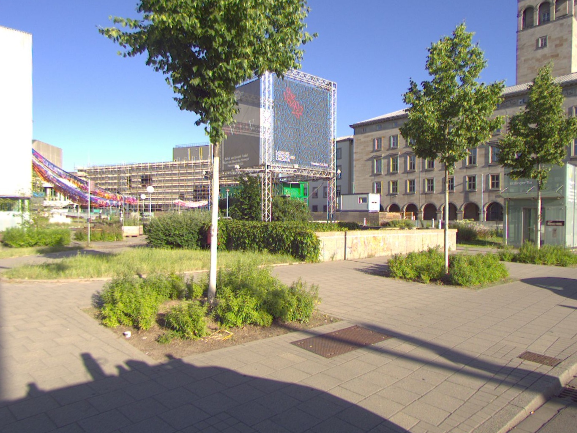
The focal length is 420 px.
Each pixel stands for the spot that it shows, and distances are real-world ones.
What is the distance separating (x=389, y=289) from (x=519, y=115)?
11149 mm

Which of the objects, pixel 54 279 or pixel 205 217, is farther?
pixel 205 217

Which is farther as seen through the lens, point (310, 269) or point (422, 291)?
point (310, 269)

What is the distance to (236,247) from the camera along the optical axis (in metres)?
15.6

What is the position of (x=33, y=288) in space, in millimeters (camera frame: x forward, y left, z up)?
(7519, 4723, -1282)

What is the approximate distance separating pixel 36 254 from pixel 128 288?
11788 mm

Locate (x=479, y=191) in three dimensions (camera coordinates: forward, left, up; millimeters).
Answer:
(68257, -30236, 3826)

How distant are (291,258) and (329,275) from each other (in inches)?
124

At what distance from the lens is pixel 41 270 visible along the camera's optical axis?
350 inches

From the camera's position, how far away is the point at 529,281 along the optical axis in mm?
10007

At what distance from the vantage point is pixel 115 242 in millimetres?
23044

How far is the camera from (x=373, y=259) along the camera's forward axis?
1363cm

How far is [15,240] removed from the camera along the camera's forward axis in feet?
63.8

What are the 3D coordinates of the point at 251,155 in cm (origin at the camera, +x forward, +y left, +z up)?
(2121, 189, 297)

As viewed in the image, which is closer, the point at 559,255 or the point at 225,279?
the point at 225,279

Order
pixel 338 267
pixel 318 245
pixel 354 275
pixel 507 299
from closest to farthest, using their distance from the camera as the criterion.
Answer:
pixel 507 299
pixel 354 275
pixel 338 267
pixel 318 245

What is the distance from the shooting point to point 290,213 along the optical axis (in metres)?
21.8

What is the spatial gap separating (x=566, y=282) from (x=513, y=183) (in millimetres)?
13845

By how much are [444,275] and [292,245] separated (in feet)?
16.2

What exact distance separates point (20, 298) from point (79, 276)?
2.03m

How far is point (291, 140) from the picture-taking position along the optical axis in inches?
848

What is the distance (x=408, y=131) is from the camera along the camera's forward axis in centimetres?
1214

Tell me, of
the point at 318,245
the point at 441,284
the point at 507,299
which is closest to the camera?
the point at 507,299
